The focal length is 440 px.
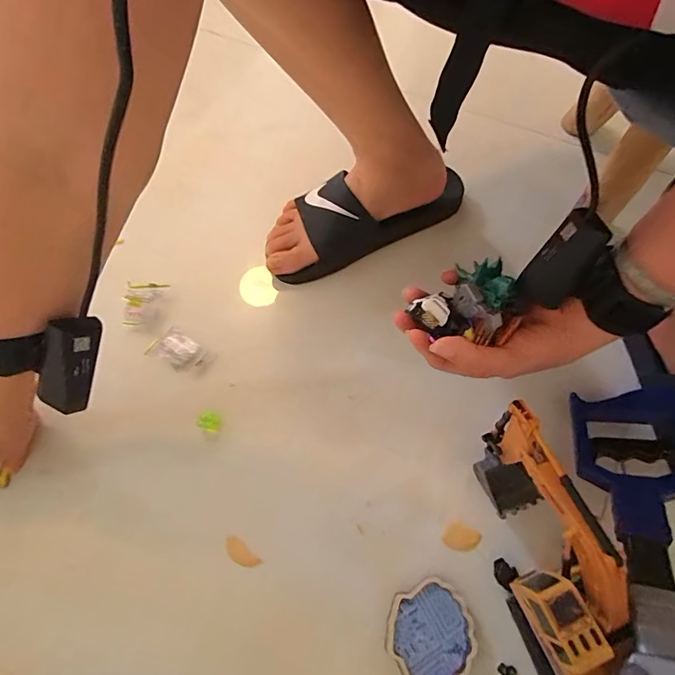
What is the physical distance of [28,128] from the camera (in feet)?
0.711

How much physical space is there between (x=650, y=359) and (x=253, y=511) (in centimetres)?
40.7

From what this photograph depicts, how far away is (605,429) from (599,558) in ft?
0.659

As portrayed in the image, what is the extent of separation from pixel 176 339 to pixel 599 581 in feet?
1.375

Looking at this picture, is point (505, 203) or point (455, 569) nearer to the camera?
point (455, 569)

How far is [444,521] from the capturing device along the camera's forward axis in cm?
39.5

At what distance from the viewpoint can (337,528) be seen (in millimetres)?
397

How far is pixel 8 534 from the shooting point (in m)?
0.417

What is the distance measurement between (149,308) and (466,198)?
38.8 cm

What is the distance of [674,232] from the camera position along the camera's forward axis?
0.276 m

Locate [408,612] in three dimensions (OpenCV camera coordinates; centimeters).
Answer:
(5.8, 22.3, 36.1)

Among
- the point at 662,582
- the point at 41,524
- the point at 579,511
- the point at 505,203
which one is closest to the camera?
the point at 579,511

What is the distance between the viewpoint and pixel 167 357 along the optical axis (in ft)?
1.540

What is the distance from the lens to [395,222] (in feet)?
1.676

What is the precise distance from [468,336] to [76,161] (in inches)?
10.91

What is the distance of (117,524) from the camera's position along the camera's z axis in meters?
0.409

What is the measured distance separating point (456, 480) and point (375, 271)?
233mm

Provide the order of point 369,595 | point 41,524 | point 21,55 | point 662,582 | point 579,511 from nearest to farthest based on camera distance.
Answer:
point 21,55 → point 579,511 → point 662,582 → point 369,595 → point 41,524

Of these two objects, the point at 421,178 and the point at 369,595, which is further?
the point at 421,178

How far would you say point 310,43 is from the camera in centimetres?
35.5

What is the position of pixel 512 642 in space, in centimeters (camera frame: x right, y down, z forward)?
(14.0, 24.4, 35.5)

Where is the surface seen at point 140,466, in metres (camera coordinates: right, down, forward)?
(-0.194, 0.127, 0.437)

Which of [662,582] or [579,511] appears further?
[662,582]
